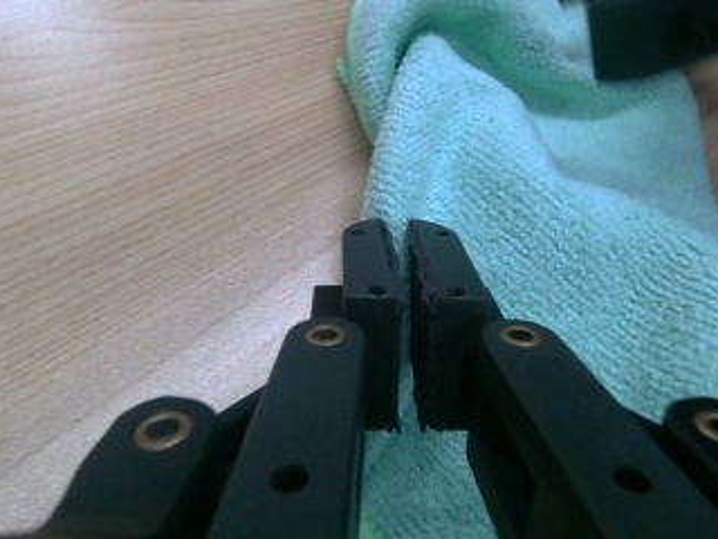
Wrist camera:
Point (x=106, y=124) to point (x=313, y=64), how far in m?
roughly 0.066 m
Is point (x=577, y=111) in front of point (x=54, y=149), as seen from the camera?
no
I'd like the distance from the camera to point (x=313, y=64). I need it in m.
roughly 0.159 m
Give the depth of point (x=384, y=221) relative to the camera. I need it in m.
roughly 0.105 m
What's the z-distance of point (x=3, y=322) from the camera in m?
roughly 0.101 m
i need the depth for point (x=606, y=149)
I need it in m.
roughly 0.153 m
